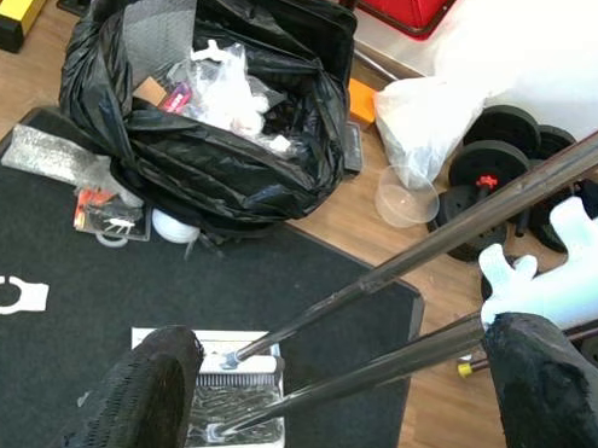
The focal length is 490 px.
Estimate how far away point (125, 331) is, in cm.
83.8
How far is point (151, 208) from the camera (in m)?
0.936
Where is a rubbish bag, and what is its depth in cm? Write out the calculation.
Position in the image: (203, 174)
Endpoints: (61, 89), (346, 113)
Size in the image = √((346 − 61)² + (113 − 89)²) = 286 px
Actual size ≈ 49.4 cm
Distance = focal length × actual size / size in the image = 490 × 49.4 / 286 = 84.6 cm
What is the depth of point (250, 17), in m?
0.933
